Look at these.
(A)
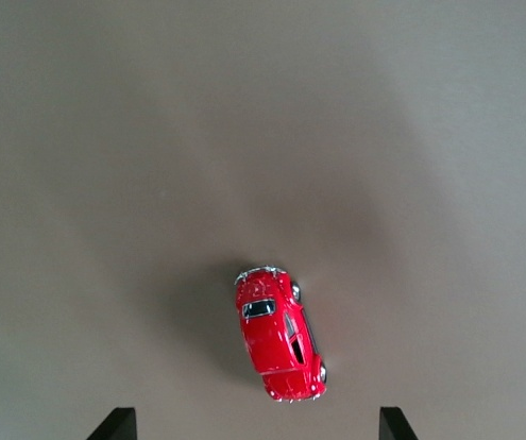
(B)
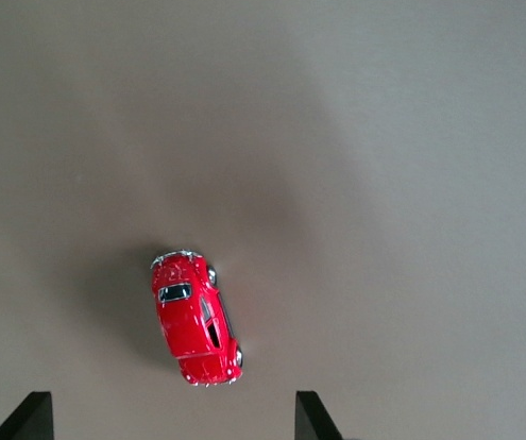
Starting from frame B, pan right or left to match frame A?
Left.

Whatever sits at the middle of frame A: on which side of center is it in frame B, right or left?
Left.

